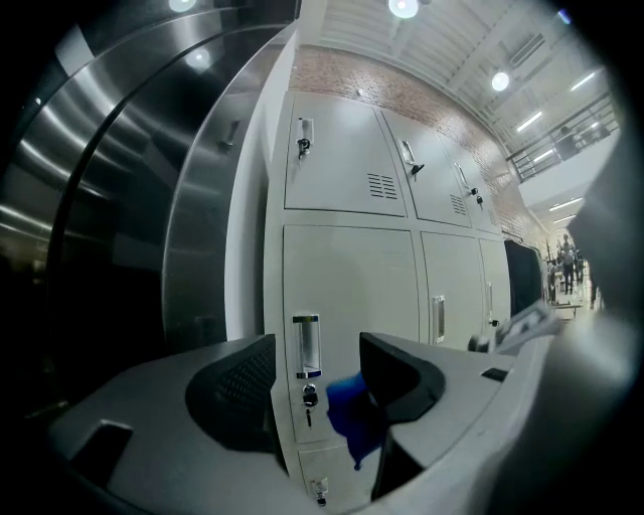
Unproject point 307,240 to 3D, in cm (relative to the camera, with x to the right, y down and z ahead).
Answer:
(-2.5, -2.8, 25.0)

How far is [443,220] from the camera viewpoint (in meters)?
0.325

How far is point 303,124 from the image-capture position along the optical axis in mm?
299

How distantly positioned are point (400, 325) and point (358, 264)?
0.145 metres

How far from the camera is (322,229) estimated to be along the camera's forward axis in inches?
10.16

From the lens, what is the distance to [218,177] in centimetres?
11.4

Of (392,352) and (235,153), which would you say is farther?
(235,153)

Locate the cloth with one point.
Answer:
[351, 410]

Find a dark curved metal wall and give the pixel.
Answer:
[121, 202]

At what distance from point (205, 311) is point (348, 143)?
411mm

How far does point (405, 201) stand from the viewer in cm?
30.7

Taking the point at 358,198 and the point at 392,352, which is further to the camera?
the point at 358,198

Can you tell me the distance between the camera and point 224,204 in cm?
12.4

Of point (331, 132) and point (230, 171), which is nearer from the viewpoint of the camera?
point (230, 171)

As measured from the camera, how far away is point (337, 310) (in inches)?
9.40

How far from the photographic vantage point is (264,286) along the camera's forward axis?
0.223 m

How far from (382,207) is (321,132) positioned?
0.235 meters

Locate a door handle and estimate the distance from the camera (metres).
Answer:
(304, 346), 0.218 metres

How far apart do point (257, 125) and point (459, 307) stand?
2.021 feet

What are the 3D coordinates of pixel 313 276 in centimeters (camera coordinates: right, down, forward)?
(-1.5, 2.9, 24.1)
